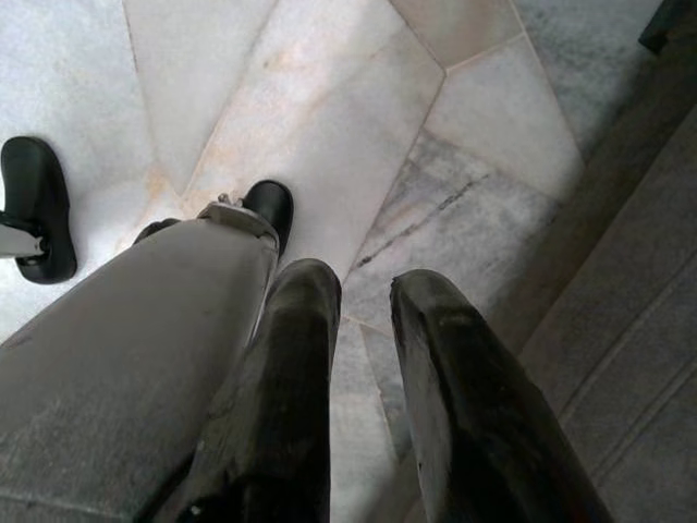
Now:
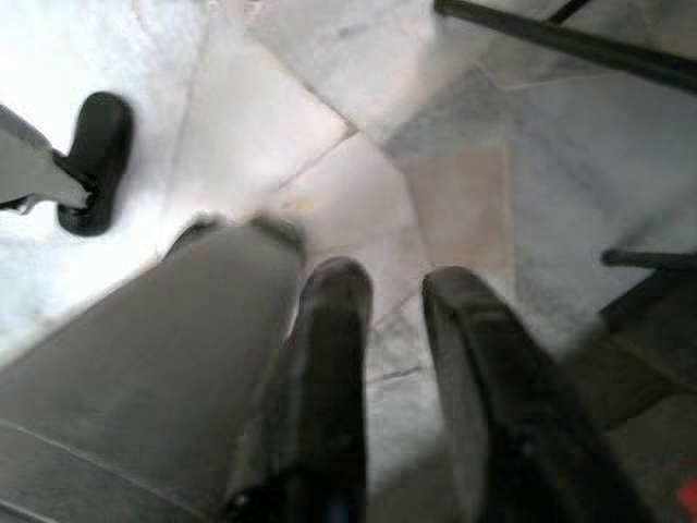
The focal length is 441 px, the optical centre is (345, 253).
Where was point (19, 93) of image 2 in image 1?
out of view
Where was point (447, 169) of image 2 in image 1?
out of view
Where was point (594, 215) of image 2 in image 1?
out of view
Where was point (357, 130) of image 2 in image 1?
out of view
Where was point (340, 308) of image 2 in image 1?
on the gripper
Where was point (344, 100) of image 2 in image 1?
out of view
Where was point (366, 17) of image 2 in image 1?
out of view
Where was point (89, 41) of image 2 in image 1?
out of view
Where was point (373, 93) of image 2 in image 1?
out of view
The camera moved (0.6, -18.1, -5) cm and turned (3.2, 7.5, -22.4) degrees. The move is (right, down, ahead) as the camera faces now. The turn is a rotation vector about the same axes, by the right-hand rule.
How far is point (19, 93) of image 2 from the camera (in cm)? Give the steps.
In image 1: out of view, so can't triangulate
Depth ~ 57.6 cm
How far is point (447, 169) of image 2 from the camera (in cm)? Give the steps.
In image 1: out of view, so can't triangulate
Depth ~ 63.9 cm
